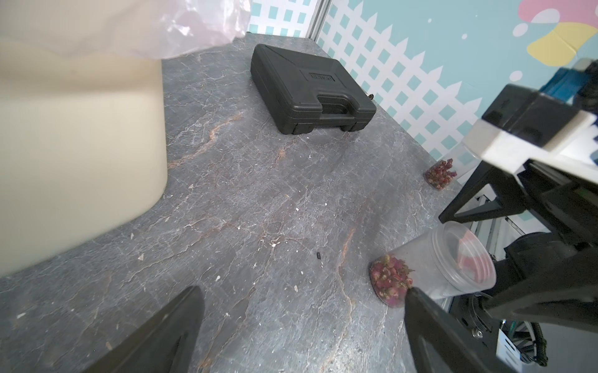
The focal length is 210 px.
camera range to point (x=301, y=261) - 27cm.
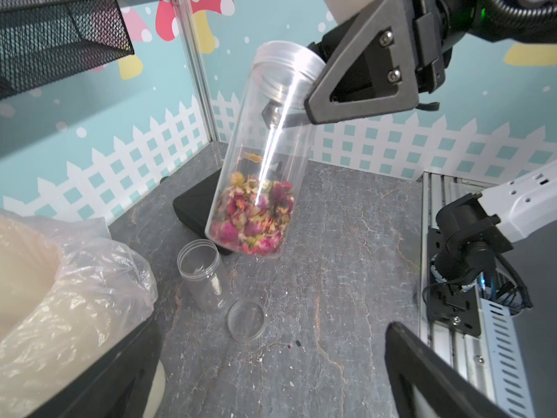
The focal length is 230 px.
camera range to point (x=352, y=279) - 45cm.
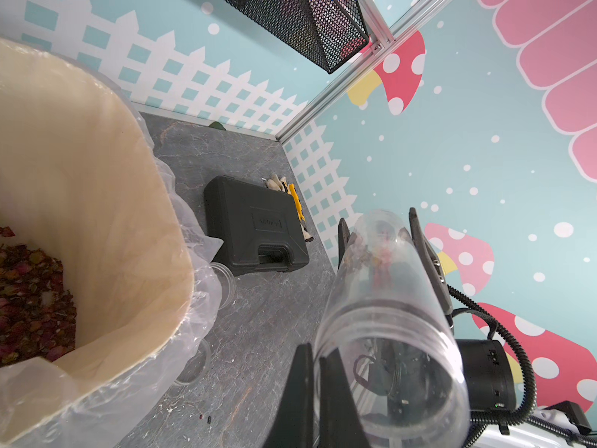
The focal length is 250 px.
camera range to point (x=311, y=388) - 7cm.
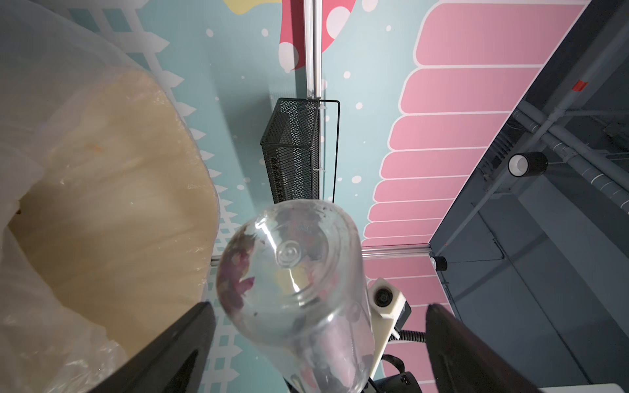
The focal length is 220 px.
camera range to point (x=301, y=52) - 42cm.
